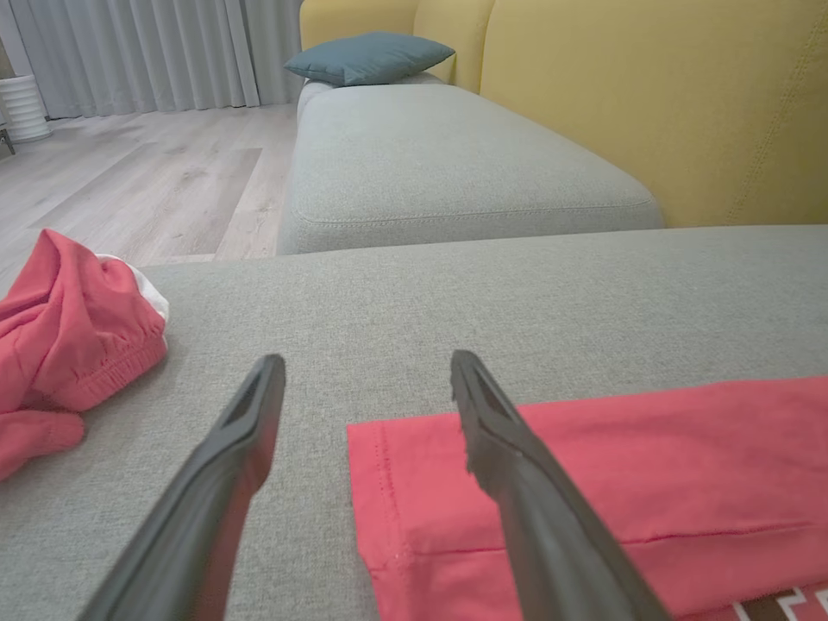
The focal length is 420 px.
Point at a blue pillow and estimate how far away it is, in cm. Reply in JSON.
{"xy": [376, 57], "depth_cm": 145.8}
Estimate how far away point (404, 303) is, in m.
0.310
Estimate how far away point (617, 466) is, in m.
0.178
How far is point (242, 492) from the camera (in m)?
0.076
